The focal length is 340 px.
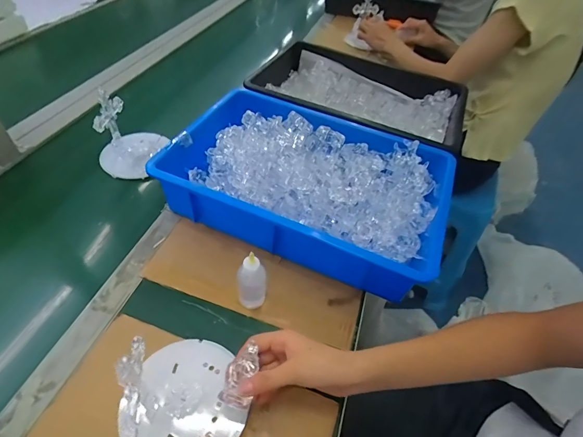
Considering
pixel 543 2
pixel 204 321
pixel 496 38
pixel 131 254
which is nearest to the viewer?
pixel 204 321

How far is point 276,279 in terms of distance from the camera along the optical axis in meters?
0.477

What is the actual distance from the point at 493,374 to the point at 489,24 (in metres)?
0.720

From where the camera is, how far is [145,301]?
439mm

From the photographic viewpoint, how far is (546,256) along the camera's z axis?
1.237 m

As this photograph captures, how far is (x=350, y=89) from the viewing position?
2.704ft

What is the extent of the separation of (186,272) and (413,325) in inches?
37.18

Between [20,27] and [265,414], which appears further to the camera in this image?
[20,27]

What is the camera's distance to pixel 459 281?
1222mm

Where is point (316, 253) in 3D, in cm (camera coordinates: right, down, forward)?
(3.4, 4.6, 45.7)

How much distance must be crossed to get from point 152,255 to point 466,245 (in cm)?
102.1

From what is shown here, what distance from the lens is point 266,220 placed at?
1.434 ft

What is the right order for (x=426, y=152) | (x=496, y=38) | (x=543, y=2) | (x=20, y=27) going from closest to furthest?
(x=426, y=152)
(x=543, y=2)
(x=496, y=38)
(x=20, y=27)

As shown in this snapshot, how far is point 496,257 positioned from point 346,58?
918 mm

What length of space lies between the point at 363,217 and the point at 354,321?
143 mm

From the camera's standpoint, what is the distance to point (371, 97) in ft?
2.701

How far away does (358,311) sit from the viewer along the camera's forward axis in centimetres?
45.9

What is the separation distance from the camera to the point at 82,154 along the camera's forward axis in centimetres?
68.7

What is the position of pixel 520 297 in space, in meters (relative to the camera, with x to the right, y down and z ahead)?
(0.821, 0.283, 1.228)

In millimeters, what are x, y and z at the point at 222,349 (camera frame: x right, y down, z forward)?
(-82, 155, 404)

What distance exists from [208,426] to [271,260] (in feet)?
0.705

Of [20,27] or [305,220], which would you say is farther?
[20,27]

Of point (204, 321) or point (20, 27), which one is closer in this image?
point (204, 321)
